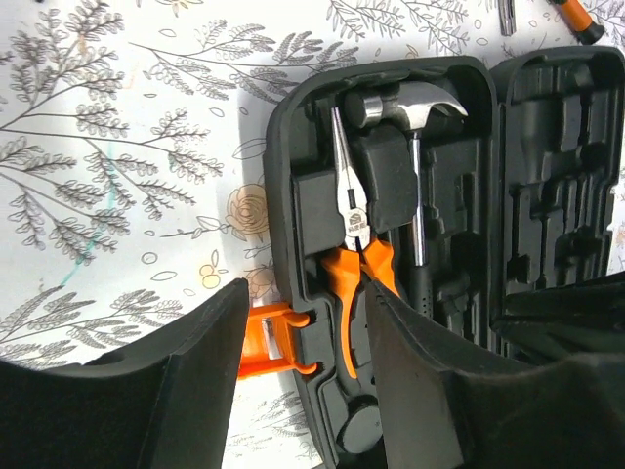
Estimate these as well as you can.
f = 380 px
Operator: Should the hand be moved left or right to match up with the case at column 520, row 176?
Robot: right
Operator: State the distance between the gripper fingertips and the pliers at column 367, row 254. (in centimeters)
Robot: approx. 6.7 centimeters
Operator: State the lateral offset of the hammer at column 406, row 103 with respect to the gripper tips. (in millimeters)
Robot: right by 52 millimeters
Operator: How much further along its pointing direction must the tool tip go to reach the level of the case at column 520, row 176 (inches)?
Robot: approx. 4.9 inches
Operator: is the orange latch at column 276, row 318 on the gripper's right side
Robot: nope
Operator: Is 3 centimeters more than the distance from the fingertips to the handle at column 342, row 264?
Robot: nope
